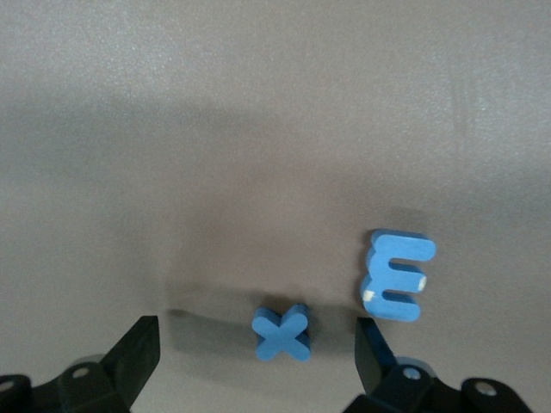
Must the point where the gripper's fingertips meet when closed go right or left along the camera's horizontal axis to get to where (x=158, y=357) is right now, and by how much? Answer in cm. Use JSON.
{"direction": "left", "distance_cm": 4.4}

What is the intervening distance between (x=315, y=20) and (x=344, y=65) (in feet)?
0.062

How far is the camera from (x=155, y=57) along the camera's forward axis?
0.126 meters

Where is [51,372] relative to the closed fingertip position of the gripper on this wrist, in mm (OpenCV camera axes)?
(-103, 19, 1)

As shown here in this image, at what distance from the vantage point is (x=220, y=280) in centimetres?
14.7

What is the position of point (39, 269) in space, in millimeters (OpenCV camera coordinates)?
(-110, 27, 152)

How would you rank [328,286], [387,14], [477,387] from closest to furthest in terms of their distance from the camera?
[477,387]
[387,14]
[328,286]

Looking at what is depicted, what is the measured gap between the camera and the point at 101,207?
5.60 inches

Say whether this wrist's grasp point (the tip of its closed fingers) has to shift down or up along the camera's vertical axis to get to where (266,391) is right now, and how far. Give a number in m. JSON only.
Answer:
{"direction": "down", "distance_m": 0.025}

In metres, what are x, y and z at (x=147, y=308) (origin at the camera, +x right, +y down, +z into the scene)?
(-0.060, 0.045, 0.153)

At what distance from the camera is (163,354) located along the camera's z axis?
0.158 m

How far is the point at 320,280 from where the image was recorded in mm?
143

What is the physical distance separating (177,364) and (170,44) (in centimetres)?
14.1

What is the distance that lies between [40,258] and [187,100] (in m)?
0.099

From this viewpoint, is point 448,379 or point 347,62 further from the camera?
point 448,379

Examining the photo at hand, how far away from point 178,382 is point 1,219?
11.0 cm

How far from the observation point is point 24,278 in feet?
0.502

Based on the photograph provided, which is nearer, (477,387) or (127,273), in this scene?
(477,387)

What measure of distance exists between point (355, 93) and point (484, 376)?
0.449ft

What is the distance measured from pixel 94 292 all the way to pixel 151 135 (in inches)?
3.07

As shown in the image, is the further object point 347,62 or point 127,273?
point 127,273

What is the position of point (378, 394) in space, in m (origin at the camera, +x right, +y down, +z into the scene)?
(0.027, 0.051, 0.091)

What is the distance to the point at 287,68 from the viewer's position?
124 mm

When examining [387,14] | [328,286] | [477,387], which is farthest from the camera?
[328,286]

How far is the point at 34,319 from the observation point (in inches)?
6.23

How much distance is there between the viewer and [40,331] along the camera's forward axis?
0.524ft

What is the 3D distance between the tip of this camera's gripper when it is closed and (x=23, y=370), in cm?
11.8
